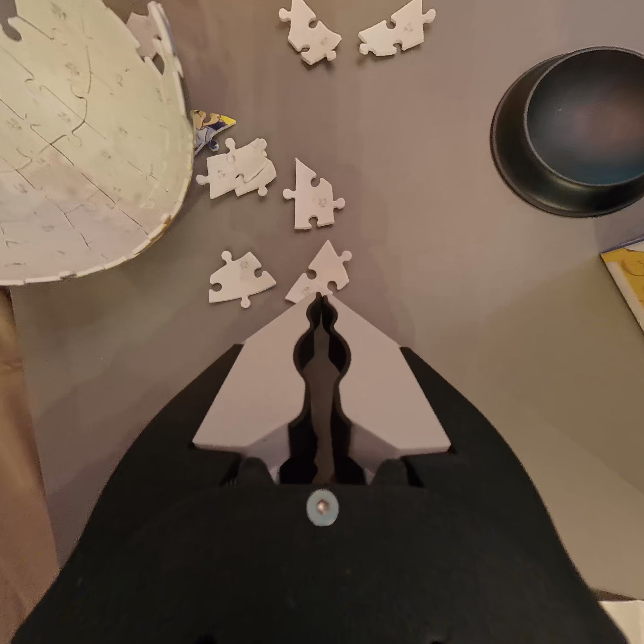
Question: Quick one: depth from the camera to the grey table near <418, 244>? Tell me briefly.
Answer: The grey table near <418, 244> sits about 0.153 metres away.

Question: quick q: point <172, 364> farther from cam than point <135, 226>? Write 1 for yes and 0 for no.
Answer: 1

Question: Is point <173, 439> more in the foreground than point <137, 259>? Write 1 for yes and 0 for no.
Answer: 1

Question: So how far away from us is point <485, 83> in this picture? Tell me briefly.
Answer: Depth: 0.154 metres.

